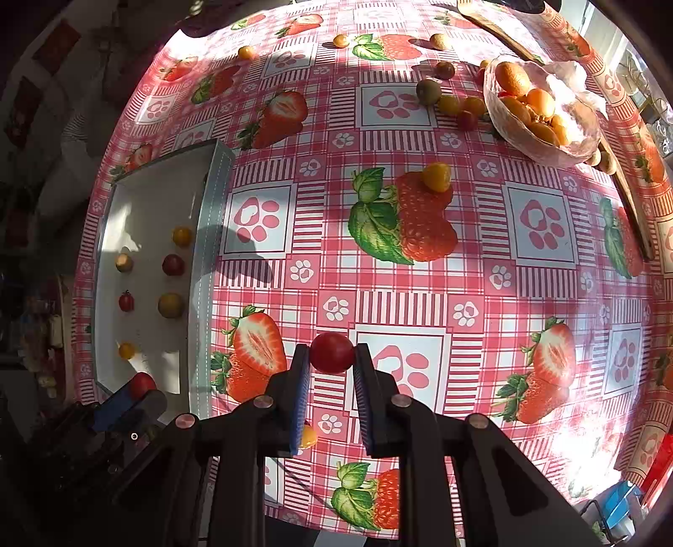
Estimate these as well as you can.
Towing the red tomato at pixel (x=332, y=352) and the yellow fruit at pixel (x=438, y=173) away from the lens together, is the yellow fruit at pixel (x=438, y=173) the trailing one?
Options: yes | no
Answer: no
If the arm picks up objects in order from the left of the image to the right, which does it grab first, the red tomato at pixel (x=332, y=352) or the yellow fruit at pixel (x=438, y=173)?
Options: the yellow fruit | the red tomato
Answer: the red tomato
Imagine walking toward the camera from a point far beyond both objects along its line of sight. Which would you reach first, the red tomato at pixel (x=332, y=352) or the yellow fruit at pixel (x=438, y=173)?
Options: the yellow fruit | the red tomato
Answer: the yellow fruit
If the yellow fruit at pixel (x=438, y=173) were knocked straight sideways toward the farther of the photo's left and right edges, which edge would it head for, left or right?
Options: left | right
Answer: left
